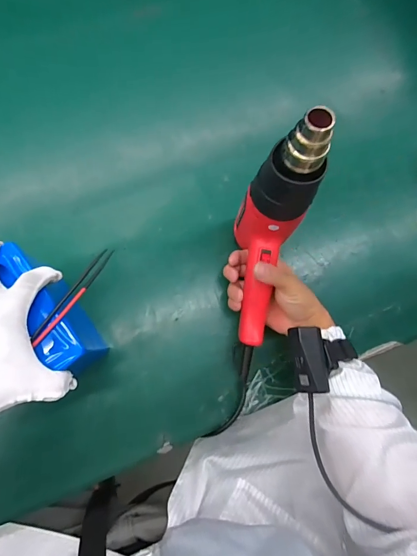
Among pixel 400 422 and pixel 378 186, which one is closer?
pixel 400 422

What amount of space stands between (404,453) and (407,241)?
1.027 feet

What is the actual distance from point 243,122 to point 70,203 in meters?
0.311

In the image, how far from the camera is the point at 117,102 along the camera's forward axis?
1.757 ft

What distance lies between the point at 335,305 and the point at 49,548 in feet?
1.542

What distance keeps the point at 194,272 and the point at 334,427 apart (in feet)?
0.807

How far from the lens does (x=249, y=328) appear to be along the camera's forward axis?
0.432 meters

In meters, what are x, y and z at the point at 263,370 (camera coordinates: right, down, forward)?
(0.071, 0.120, 0.477)

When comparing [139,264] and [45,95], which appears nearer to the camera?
[139,264]

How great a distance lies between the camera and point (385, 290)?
522mm

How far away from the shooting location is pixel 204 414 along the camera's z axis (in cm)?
45.9

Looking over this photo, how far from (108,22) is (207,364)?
0.619m

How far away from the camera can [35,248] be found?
462 mm

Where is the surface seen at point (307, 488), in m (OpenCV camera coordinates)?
(0.123, 0.266, 0.476)

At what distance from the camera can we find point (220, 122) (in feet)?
1.785

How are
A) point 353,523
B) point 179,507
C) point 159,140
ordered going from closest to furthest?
1. point 353,523
2. point 179,507
3. point 159,140

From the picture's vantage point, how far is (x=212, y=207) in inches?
20.04

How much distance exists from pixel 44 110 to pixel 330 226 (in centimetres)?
49.9

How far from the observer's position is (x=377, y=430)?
362mm

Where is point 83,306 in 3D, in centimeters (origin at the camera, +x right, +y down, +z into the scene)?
(-17.1, 3.6, 45.2)

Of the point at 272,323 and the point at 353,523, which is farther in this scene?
the point at 272,323

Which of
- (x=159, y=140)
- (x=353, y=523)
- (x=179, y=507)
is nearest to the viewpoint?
(x=353, y=523)

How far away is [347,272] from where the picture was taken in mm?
521
